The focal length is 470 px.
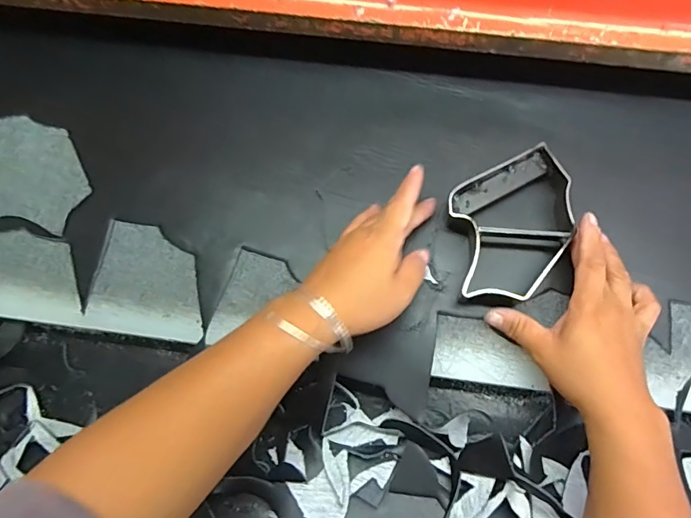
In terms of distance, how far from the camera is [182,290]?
0.436 m

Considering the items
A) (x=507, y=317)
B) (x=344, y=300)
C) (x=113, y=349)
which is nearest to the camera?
(x=344, y=300)

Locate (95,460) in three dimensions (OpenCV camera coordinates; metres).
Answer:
(-0.143, 0.118, 0.282)

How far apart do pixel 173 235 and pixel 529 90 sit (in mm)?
372

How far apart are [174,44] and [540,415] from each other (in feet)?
1.724

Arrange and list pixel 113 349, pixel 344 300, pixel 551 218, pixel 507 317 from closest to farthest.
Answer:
1. pixel 344 300
2. pixel 507 317
3. pixel 551 218
4. pixel 113 349

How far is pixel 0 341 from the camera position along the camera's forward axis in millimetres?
459

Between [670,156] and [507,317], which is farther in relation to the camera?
[670,156]

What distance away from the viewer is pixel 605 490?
312 millimetres

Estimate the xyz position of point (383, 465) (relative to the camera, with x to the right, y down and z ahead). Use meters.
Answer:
(0.034, 0.183, 0.403)

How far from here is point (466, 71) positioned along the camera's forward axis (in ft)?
1.540

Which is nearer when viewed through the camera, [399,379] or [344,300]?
[344,300]

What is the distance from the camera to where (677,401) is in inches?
14.35

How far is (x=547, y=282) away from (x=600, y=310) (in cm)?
6.8

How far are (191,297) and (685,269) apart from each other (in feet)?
1.464

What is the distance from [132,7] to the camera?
0.458 metres

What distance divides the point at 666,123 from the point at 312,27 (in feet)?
1.152

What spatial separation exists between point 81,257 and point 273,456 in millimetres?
253

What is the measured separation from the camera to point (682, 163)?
42.1cm

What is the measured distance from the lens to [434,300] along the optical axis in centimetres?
41.0

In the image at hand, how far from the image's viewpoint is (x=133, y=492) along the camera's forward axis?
0.278 meters

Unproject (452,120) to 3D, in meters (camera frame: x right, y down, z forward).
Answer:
(0.105, -0.134, 0.452)
